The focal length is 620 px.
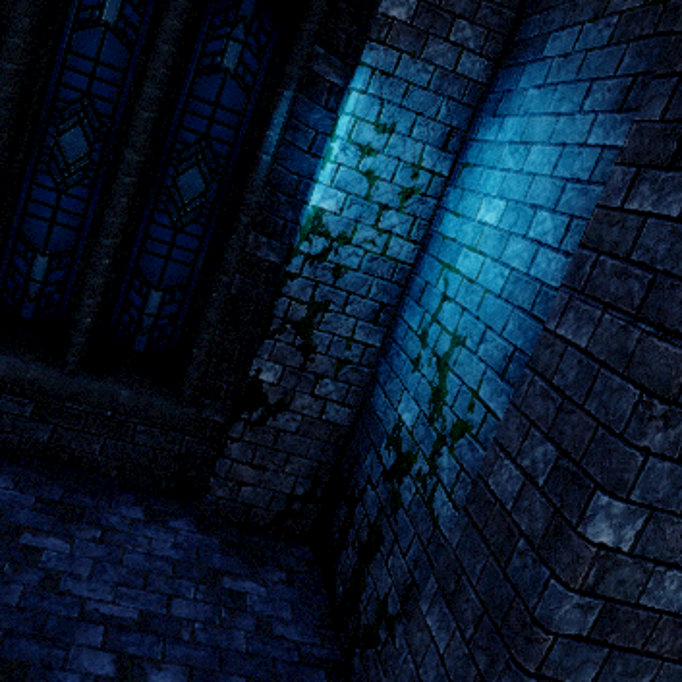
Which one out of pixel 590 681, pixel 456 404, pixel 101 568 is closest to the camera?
pixel 590 681

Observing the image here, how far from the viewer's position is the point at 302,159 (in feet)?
15.9

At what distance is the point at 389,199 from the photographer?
4.81 m

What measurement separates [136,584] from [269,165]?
10.6 feet

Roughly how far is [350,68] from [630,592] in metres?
3.91

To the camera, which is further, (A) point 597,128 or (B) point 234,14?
(B) point 234,14

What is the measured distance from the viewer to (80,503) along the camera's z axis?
4977mm

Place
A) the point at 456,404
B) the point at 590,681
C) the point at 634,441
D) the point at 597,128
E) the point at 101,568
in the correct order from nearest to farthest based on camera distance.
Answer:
the point at 634,441
the point at 590,681
the point at 597,128
the point at 456,404
the point at 101,568

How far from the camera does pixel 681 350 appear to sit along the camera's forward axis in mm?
2139

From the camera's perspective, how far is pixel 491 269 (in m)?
4.06

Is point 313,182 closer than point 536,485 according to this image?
No

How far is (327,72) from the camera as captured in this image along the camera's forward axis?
4661 millimetres

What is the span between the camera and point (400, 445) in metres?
4.63

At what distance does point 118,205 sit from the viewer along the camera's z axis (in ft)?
15.0

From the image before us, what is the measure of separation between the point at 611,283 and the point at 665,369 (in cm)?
48

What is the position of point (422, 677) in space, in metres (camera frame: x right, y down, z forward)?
(0.35, 1.51, 3.04)

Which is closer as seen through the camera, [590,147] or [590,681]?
[590,681]

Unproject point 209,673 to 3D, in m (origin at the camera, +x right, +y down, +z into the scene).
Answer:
(-0.84, 2.04, 4.03)

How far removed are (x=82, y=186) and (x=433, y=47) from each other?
9.94ft

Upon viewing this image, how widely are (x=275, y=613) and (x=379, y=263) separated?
2.74 m

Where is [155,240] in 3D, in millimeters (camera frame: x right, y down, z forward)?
(-1619, -889, 5183)

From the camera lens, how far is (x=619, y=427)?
2287 mm

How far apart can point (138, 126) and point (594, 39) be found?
313cm
